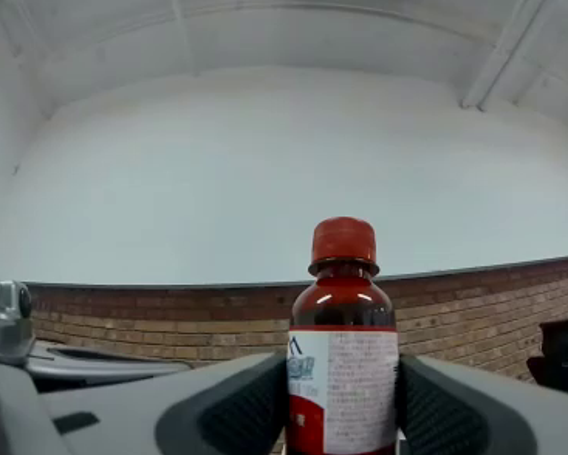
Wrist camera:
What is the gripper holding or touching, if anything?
It appears to be holding a dark red bottle with a white and red label.
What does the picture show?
A red-capped bottle with a printed label stands between two dark gripper pads, with a brick and white wall behind it.
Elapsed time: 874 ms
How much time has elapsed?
874 ms
Find the distance between point [401, 109] and the camera.
around 143.3 centimetres
What depth does the camera see point [441, 200] at?
around 107.1 centimetres
i need the depth for the bottle at pixel [341, 356]
around 8.3 centimetres
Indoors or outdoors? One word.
Indoors
Which is closer to where the photo was taken from, point [270, 183] or point [319, 452]?
point [319, 452]
